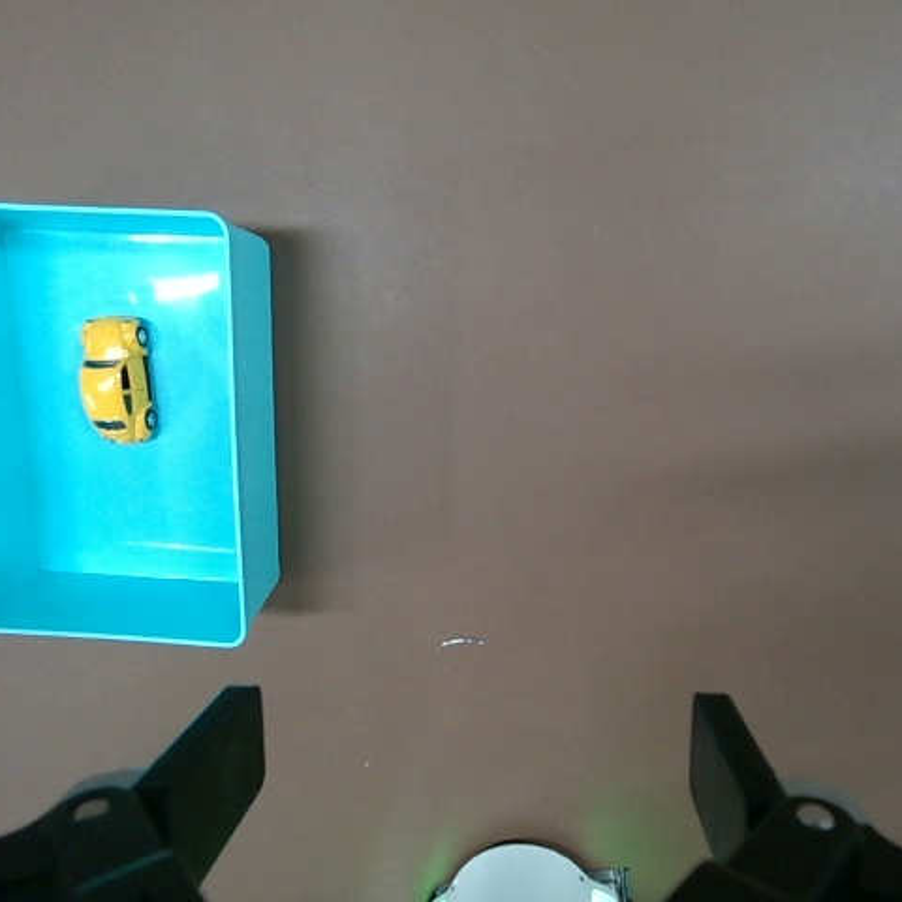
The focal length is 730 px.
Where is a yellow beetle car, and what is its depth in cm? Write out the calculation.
Pixel: (115, 371)
Endpoints: (108, 316), (123, 441)
Apparent span = √((123 − 108)² + (441 − 316)²) = 126 px
True span ≈ 10.2 cm
Distance from the camera = focal length × true span ÷ apparent span = 730 × 10.2 ÷ 126 = 59.1 cm
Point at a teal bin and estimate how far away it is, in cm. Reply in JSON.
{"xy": [77, 534], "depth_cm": 64.8}
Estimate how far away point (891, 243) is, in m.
0.57
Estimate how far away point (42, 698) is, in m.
0.69
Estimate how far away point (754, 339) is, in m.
0.59
